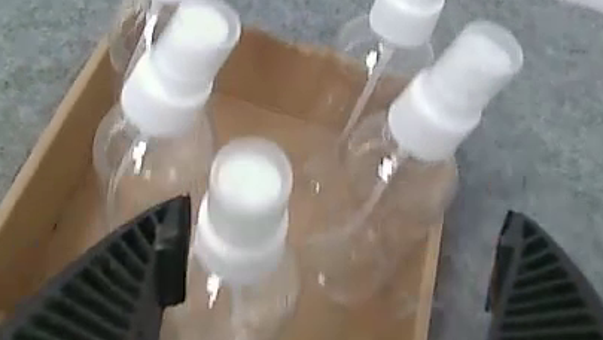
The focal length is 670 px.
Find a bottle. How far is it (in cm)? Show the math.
Pixel: (380, 188)
Edge pixels: (366, 119), (452, 193)
Size in the image = √((452 − 366)² + (193 − 119)²) = 113 px
Physical size ≈ 3.7 cm
Distance = focal length × physical size / size in the image = 670 × 3.7 / 113 = 21.9 cm
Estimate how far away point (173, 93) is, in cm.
18.2
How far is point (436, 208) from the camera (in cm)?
22.3
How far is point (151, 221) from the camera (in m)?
0.114
